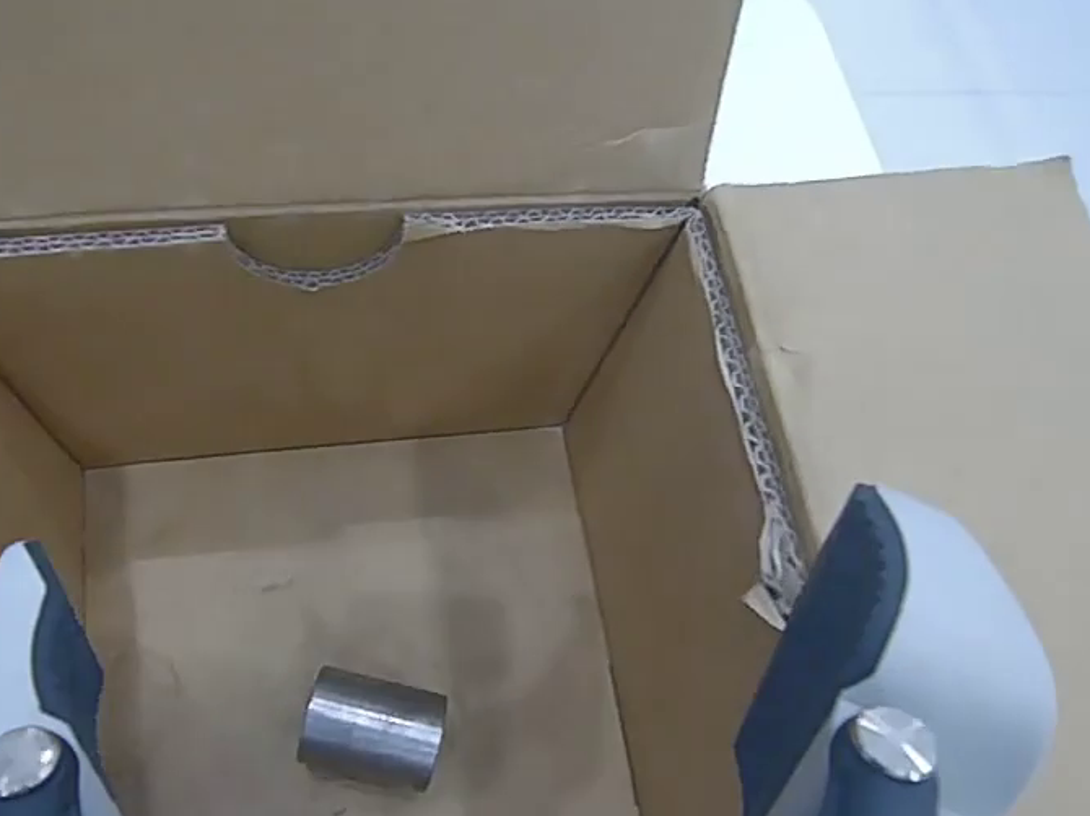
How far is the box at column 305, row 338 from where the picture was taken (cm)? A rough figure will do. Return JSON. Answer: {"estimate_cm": 27}
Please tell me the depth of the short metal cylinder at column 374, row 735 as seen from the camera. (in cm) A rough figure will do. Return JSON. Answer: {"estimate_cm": 29}
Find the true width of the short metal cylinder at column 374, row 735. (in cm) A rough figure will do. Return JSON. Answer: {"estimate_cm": 5}
